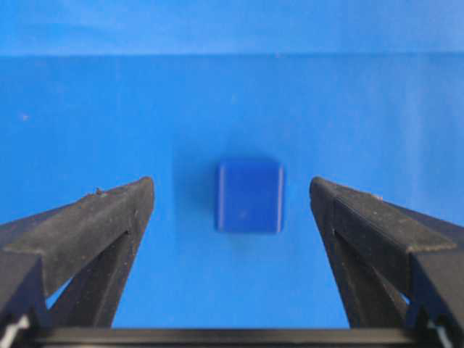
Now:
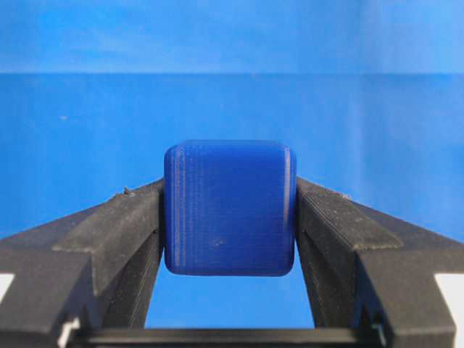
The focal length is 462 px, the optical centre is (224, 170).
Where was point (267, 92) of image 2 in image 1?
[296, 79]
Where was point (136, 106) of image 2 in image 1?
[125, 100]
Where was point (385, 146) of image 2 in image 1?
[451, 149]
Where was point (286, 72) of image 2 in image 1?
[322, 53]
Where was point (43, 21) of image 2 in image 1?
out of view
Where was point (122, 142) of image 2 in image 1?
[108, 147]
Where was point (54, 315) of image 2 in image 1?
on the gripper
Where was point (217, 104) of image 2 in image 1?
[231, 96]
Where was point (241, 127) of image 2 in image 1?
[263, 126]
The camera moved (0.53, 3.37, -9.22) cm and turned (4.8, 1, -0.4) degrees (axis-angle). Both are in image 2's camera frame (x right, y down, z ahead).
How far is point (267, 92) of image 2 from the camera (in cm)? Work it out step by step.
Same point in image 1: (296, 79)
Lens distortion: small
With the camera's turn undone = (296, 79) rotated by (-4.8, -1, 0.4) degrees = (287, 119)
Parallax in y = 119 - 92 = 27 px
Pixels from centre = 119 - 170 = -51 px
Depth = (focal length * move down - pixels from centre * move ahead) / parallax = (462 * 3.37 - (-51) * (-9.22)) / 27 = (1556.94 - 470.22) / 27 = 1086.72 / 27 = 40.2 cm
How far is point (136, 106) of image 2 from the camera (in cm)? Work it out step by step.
Same point in image 1: (125, 100)
Lens distortion: small
With the camera's turn undone = (125, 100) rotated by (-4.8, -1, 0.4) degrees = (118, 138)
Parallax in y = 138 - 106 = 32 px
Pixels from centre = 138 - 170 = -32 px
Depth = (focal length * move down - pixels from centre * move ahead) / parallax = (462 * 3.37 - (-32) * (-9.22)) / 32 = (1556.94 - 295.04) / 32 = 1261.9 / 32 = 39.4 cm
